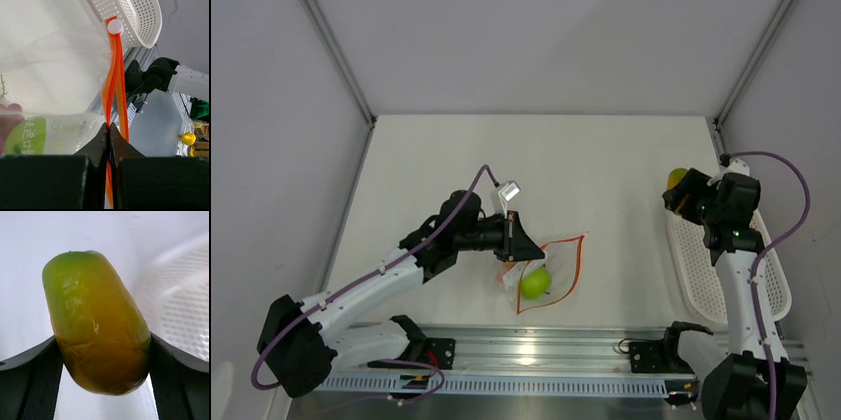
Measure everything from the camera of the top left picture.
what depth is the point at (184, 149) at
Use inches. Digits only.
33.4
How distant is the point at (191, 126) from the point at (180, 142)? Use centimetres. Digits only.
27.0
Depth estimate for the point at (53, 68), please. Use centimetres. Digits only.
34.2
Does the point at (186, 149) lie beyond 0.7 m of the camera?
yes
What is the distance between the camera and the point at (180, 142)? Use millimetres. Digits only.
815
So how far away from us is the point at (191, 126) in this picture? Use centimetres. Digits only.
102.0
